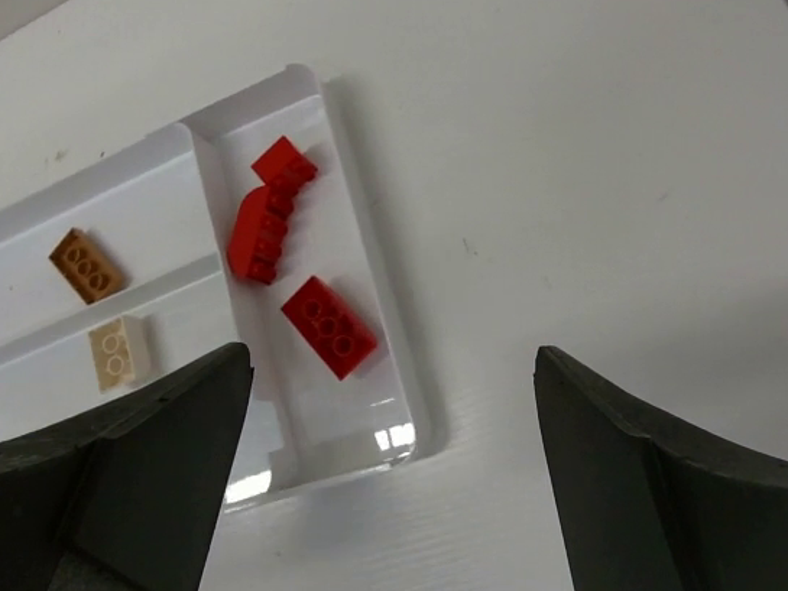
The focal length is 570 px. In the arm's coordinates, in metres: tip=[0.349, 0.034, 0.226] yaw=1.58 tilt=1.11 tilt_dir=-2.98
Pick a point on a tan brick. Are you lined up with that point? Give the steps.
Tan brick: pixel (119, 350)
Going straight down, the gripper lands at: (506, 387)
Error right in the picture ≈ -0.262 m
Error up in the picture ≈ 0.025 m
Picture right, in the arm's axes = (cos(yaw), sin(yaw)) = (cos(1.58), sin(1.58)) = (-0.009, 1.000)
Picture up, in the arm's axes = (-sin(yaw), cos(yaw)) = (-1.000, -0.009)
Move = error right × picture right + error up × picture up = -0.262 × (-0.009, 1.000) + 0.025 × (-1.000, -0.009) = (-0.023, -0.262) m
Target = tip + move = (0.349, 0.034) + (-0.023, -0.262) = (0.326, -0.228) m
Length of the move = √((-0.023)² + (-0.262)²) = 0.263 m
Lined up (within 0.02 m)? 0.263 ≥ 0.02, so no
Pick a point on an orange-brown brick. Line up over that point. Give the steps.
Orange-brown brick: pixel (84, 265)
Going straight down, the gripper lands at: (506, 387)
Error right in the picture ≈ -0.313 m
Error up in the picture ≈ 0.092 m
Picture right, in the arm's axes = (cos(yaw), sin(yaw)) = (cos(1.58), sin(1.58)) = (-0.009, 1.000)
Picture up, in the arm's axes = (-sin(yaw), cos(yaw)) = (-1.000, -0.009)
Move = error right × picture right + error up × picture up = -0.313 × (-0.009, 1.000) + 0.092 × (-1.000, -0.009) = (-0.089, -0.314) m
Target = tip + move = (0.349, 0.034) + (-0.089, -0.314) = (0.260, -0.280) m
Length of the move = √((-0.089)² + (-0.314)²) = 0.326 m
Lined up already (within 0.02 m)? 0.326 ≥ 0.02, so no
